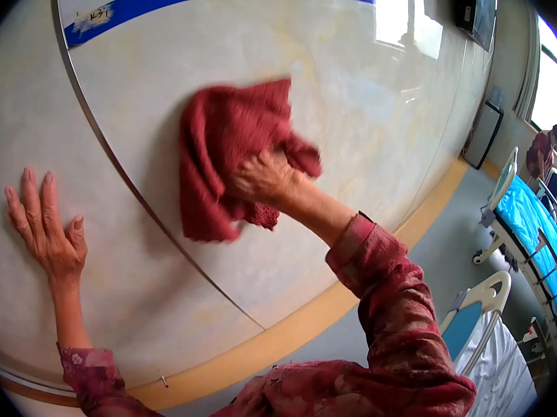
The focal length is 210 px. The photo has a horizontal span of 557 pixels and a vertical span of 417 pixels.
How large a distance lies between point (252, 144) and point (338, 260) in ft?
0.633

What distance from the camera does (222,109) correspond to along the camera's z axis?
0.183 meters

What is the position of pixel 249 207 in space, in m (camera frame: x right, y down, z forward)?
(-0.044, -0.002, 0.328)

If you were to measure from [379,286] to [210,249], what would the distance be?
0.860 feet

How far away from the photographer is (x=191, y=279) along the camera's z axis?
0.363m

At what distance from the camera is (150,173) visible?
0.204 meters

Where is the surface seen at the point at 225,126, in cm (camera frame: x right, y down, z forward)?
(-5.2, -8.0, 19.4)

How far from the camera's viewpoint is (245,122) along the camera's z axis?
20.3 cm

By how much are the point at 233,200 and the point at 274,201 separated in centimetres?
6.9

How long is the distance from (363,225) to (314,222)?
6.6cm

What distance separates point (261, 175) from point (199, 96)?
0.380ft

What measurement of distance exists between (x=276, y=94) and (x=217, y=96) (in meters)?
0.064

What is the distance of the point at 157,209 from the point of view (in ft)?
0.780

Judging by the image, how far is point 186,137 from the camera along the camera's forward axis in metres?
0.181

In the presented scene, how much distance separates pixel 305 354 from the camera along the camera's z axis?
103.1 cm

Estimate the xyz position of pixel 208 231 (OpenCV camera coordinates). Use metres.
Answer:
(-0.081, 0.026, 0.237)

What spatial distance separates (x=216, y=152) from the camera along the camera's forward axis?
0.681 ft

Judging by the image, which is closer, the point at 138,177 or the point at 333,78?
the point at 138,177

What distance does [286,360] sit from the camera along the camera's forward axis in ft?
3.309
